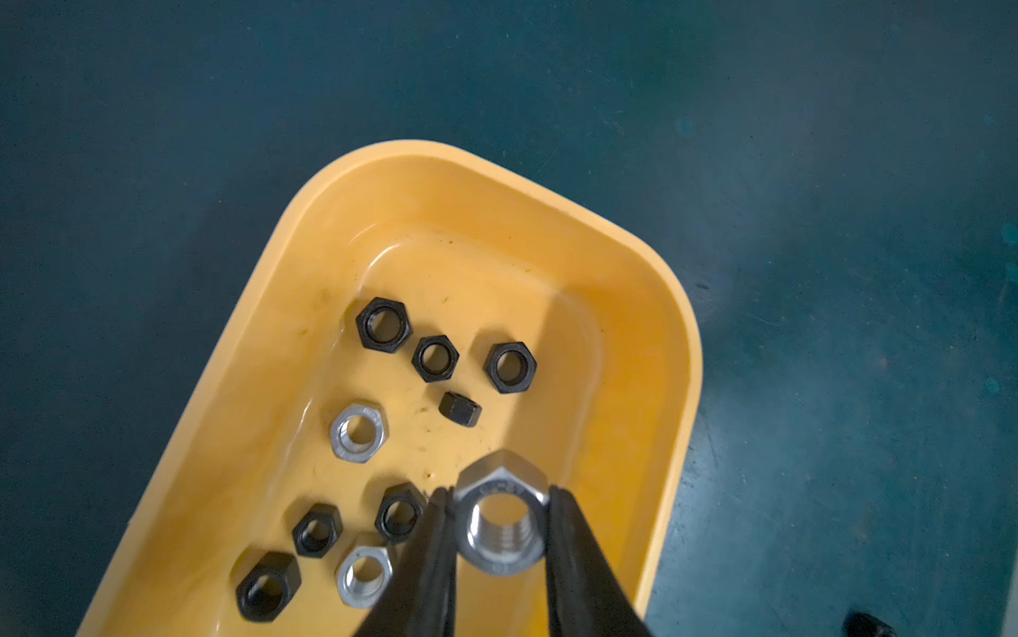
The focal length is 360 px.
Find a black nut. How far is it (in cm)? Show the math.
Position in the image: (270, 585)
Opposite edges: (250, 571), (288, 603)
Size in pixels = √((288 - 250)² + (603 - 571)²) = 50 px
Physical size ≈ 2.1 cm
Distance from the camera = focal length · physical size / size in pixels = 360 · 2.1 / 50 = 15.1 cm
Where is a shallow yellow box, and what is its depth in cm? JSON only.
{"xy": [415, 224], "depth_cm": 18.0}
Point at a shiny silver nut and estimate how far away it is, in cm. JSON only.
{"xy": [362, 580], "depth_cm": 16.4}
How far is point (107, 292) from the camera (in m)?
0.16
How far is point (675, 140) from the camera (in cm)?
22.4
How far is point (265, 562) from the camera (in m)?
0.15
